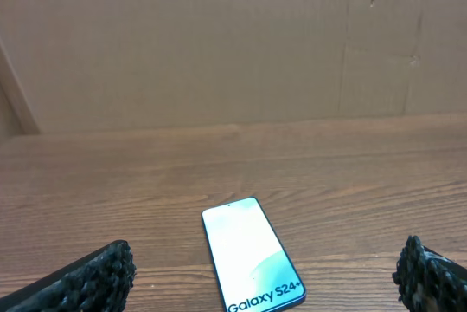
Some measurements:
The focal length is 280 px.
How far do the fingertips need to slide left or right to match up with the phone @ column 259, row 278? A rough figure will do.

Left: 11 millimeters

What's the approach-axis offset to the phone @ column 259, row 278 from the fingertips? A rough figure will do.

Approx. 121 millimeters

